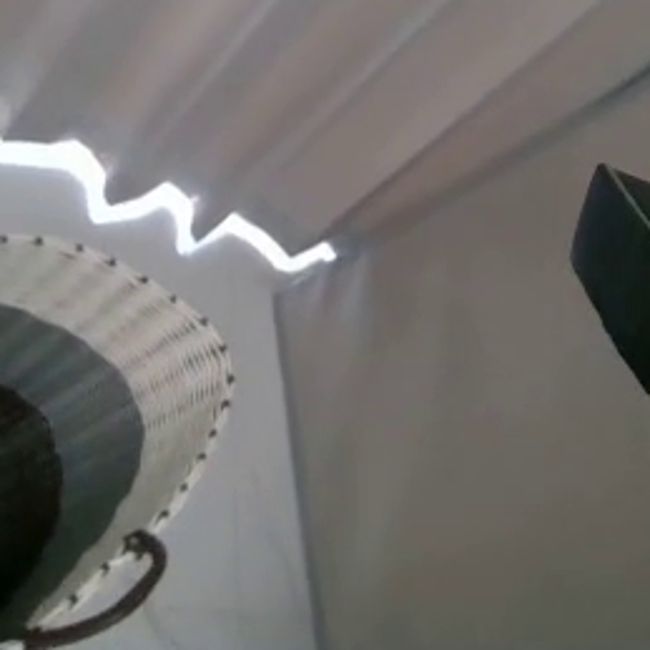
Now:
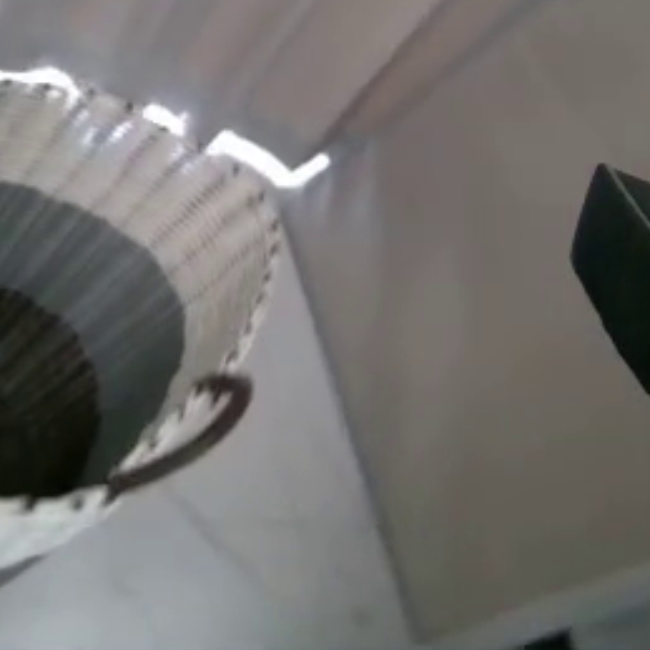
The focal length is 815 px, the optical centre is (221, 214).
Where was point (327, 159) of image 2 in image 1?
[329, 249]
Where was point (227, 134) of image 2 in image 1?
[235, 216]
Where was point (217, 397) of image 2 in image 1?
[139, 559]
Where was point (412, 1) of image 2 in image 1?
[424, 125]
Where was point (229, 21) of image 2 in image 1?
[247, 122]
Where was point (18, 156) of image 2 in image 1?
[13, 288]
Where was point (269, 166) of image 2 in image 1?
[270, 250]
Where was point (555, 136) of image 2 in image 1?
[532, 287]
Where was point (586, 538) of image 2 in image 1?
out of view
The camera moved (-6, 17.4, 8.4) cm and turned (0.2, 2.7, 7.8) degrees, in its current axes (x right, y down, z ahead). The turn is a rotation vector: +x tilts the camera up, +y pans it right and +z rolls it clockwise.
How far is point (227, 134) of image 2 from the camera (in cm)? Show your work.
Match in image 1: (235, 216)
Lens distortion: small
With the camera's turn undone = (235, 216) rotated by (-0.2, -2.7, -7.8) degrees = (197, 220)
Disparity in y = 220 - 134 = 86 px
Pixels from centre = 220 - 214 = 6 px
Depth = (focal length * move down - pixels from centre * move ahead) / disparity = (815 * 17.4 - 6 * 8.4) / 86 = (14181 - 50.4) / 86 = 14130.6 / 86 = 164.3 cm
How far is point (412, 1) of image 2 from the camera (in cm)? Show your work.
Match in image 1: (424, 125)
Lens distortion: small
With the camera's turn undone = (424, 125) rotated by (-0.2, -2.7, -7.8) degrees = (370, 105)
Disparity in y = 105 - 1 = 104 px
Pixels from centre = 105 - 214 = -109 px
Depth = (focal length * move down - pixels from centre * move ahead) / disparity = (815 * 17.4 - (-109) * 8.4) / 104 = (14181 - (-915.6)) / 104 = 15096.6 / 104 = 145.2 cm
